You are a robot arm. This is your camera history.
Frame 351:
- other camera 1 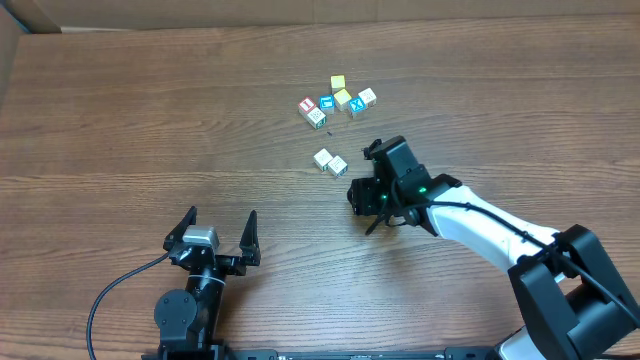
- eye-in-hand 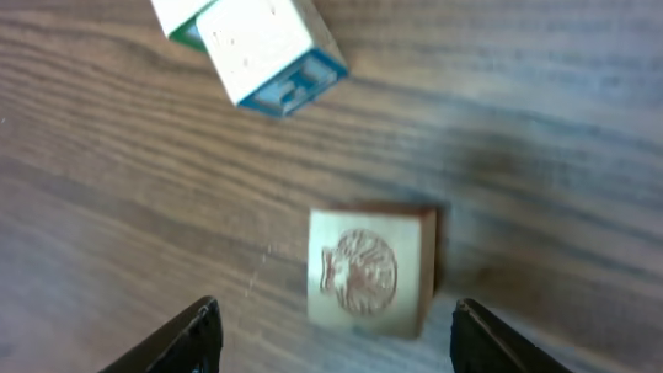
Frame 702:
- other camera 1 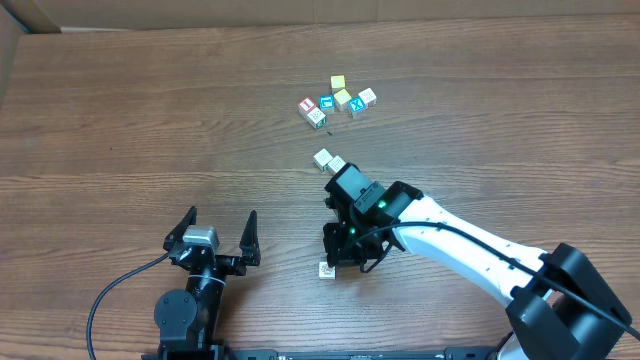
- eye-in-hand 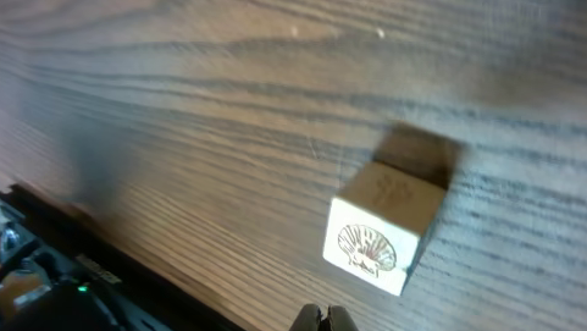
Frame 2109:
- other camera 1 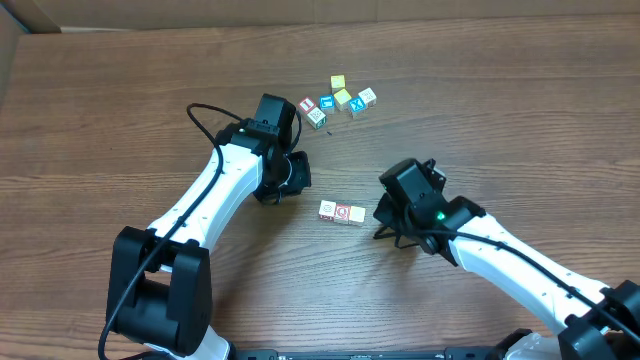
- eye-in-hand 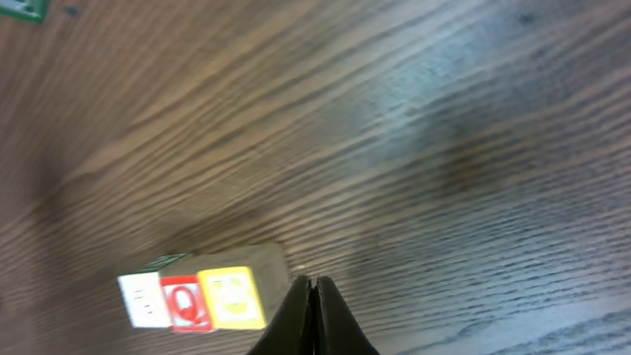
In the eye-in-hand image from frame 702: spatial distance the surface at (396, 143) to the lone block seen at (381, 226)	33 mm.
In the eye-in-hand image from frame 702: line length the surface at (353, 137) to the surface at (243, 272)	124 mm.
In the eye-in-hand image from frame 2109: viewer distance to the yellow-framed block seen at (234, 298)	145 mm.
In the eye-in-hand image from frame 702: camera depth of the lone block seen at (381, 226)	122 mm.
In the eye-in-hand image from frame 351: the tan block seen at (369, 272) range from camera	100 mm.
